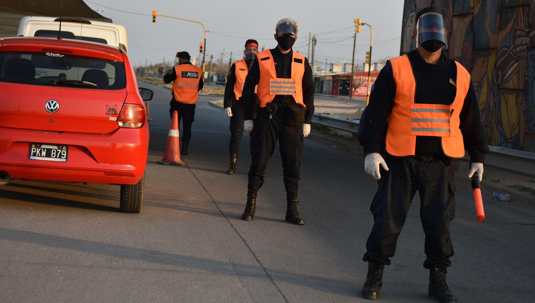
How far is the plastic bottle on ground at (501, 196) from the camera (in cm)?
867.2
